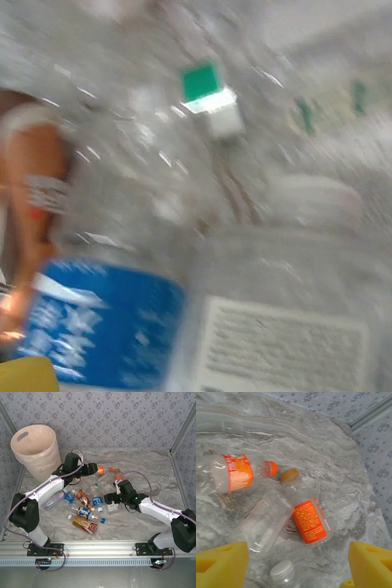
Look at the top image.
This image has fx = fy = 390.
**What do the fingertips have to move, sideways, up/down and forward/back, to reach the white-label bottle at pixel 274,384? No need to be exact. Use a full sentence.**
Seen from the gripper's frame, the fingertips reach the white-label bottle at pixel 274,384 by moving 10mm right, 42mm down and 35mm forward.

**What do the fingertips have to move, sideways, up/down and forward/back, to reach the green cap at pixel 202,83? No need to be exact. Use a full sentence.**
Seen from the gripper's frame, the fingertips reach the green cap at pixel 202,83 by moving 21mm left, 52mm up and 132mm forward.

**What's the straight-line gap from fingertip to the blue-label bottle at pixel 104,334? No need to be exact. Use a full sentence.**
From the fingertips, the distance to the blue-label bottle at pixel 104,334 comes to 80mm.

